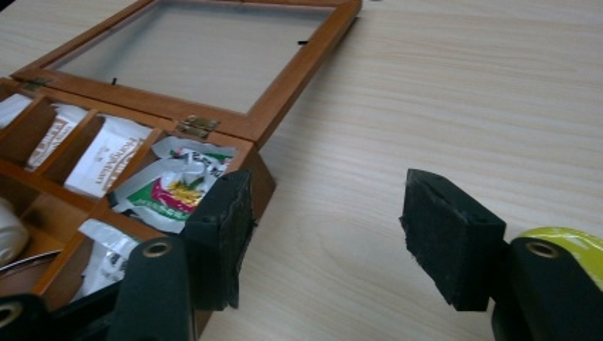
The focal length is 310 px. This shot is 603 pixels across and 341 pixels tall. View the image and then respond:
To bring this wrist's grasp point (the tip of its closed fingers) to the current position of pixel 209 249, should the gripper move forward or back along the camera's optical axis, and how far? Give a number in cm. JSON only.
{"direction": "back", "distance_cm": 4.2}

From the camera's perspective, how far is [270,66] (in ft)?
0.917

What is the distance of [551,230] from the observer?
12.8 cm

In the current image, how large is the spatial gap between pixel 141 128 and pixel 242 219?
147 millimetres

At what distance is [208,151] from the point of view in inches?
7.06

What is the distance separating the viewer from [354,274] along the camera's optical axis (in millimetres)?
176

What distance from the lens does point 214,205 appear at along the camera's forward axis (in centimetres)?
7.8

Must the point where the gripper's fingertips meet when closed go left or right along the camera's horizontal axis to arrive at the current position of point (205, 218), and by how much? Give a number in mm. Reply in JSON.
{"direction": "left", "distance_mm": 31}

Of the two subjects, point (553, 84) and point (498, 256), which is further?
point (553, 84)

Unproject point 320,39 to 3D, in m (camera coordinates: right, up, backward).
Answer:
(0.015, 0.102, -0.239)

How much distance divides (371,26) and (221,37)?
15.2 cm

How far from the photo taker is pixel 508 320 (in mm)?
64

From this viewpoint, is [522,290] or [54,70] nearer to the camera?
[522,290]

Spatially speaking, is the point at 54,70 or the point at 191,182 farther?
the point at 54,70

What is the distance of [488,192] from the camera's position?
0.603 feet

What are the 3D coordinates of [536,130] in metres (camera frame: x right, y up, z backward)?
(0.152, 0.026, -0.197)

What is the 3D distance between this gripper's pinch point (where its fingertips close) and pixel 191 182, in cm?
9.3

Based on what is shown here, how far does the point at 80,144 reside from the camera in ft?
0.680

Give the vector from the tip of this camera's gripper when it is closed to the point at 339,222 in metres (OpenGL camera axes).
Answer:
(0.015, -0.026, -0.081)

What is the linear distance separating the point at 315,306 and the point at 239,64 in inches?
8.68

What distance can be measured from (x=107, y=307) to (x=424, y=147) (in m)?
0.195

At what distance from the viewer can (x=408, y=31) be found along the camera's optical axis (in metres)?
0.268

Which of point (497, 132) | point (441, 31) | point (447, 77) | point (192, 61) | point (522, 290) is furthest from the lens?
point (192, 61)

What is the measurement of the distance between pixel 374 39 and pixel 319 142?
0.117 metres

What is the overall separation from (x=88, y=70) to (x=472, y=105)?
14.91 inches

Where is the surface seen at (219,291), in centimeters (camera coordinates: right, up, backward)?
(-1.9, -2.9, -7.2)

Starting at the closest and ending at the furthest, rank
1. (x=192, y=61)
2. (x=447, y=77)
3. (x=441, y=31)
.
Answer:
1. (x=447, y=77)
2. (x=441, y=31)
3. (x=192, y=61)
